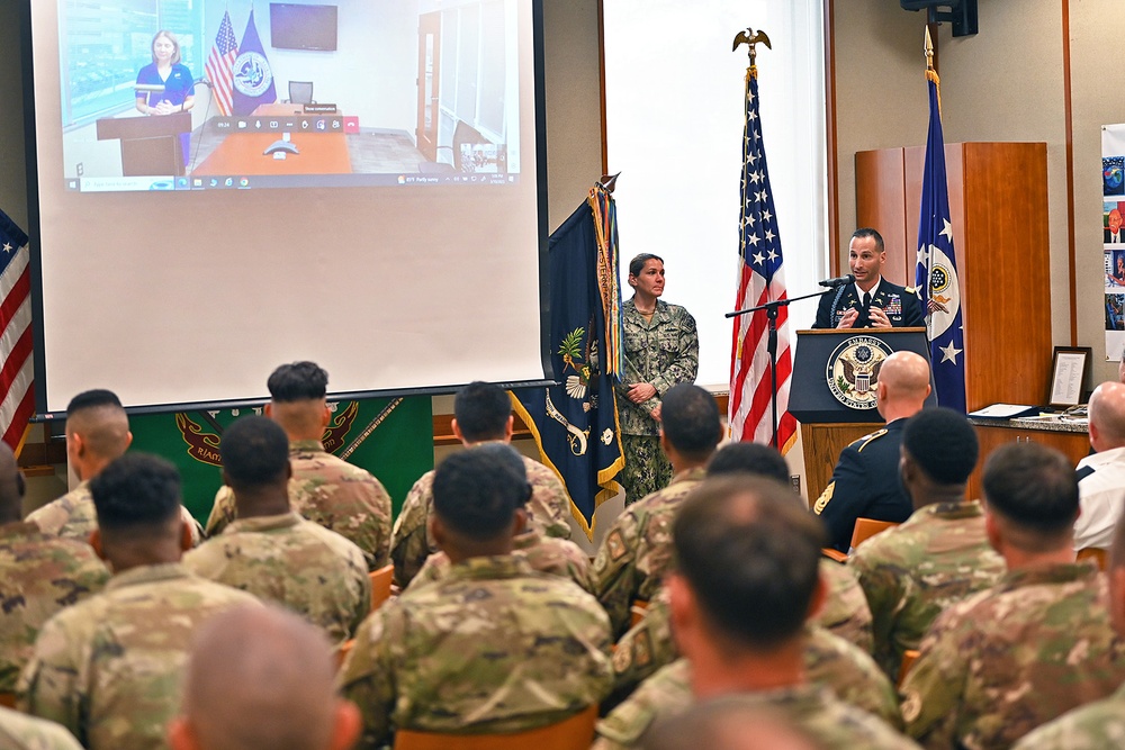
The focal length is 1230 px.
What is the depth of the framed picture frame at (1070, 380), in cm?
679.7
